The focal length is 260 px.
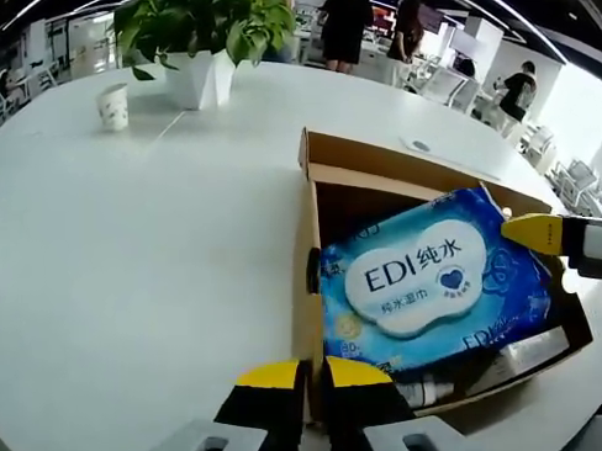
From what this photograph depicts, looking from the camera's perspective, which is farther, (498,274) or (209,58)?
(209,58)

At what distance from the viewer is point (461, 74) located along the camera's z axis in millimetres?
2266

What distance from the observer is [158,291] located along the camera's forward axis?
201 millimetres

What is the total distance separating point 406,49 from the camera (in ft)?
7.100

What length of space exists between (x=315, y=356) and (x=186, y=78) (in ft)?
1.654

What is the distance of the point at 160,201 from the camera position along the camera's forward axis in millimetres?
276

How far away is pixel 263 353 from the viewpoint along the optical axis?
0.593 ft

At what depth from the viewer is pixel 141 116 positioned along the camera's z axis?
0.437 meters

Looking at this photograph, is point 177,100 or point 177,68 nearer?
point 177,68

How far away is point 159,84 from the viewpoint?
59.5 cm

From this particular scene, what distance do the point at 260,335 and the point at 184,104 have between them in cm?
47.6

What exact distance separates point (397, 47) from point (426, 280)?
2.907m

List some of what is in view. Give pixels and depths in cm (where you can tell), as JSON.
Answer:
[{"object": "white table", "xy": [95, 259], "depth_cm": 20.8}, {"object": "paper cup", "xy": [111, 105], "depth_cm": 34.3}, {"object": "potted plant", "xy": [207, 25]}]

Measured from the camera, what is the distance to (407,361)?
0.137 metres

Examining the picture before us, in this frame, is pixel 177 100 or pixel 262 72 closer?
pixel 177 100

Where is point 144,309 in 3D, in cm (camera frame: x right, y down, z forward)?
(-13.5, 6.9, 18.6)

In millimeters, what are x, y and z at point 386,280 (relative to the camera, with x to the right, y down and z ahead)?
(59, 37, 170)

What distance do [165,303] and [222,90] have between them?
45.4 centimetres
